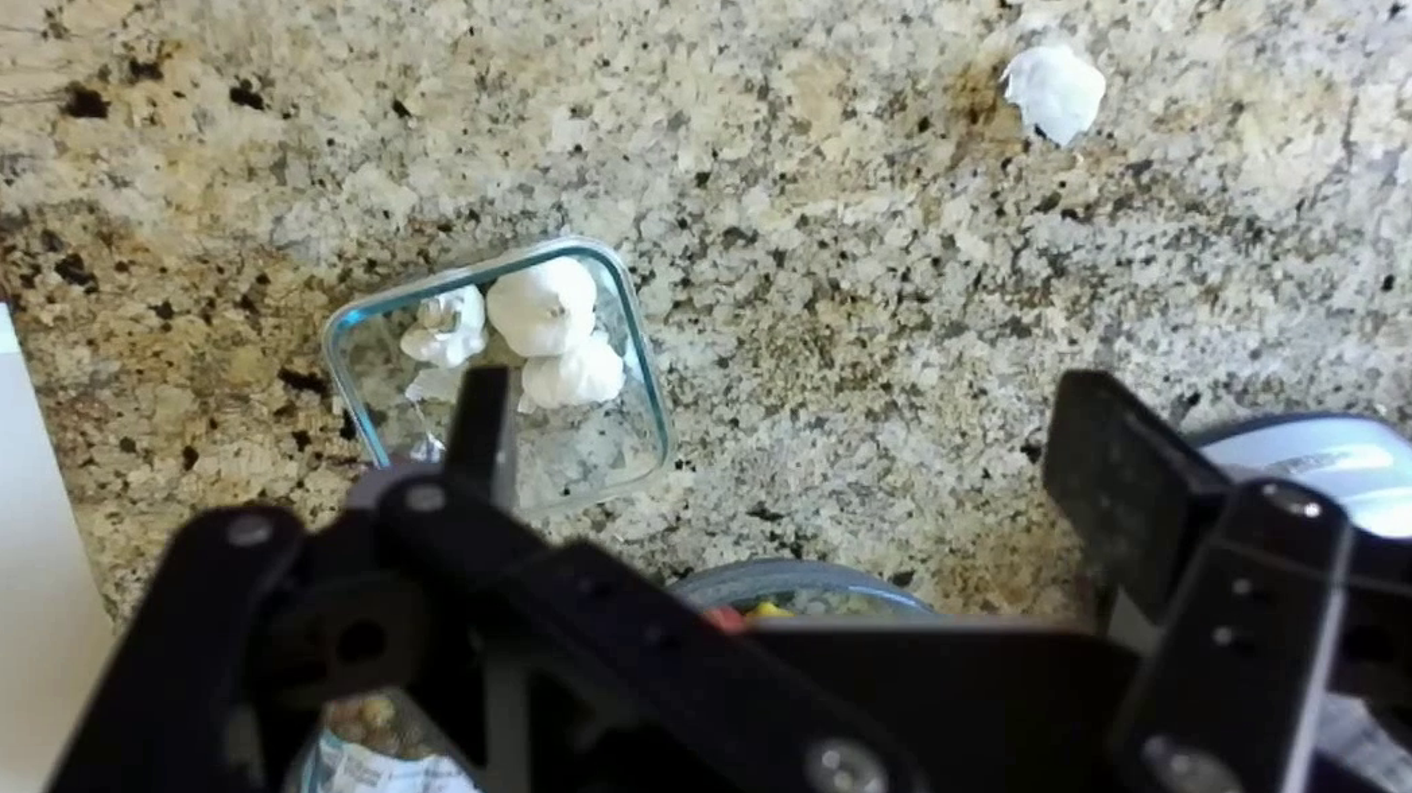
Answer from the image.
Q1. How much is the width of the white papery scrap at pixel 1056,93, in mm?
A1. Around 57 mm.

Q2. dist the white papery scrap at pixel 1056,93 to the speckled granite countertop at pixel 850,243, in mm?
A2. Around 136 mm.

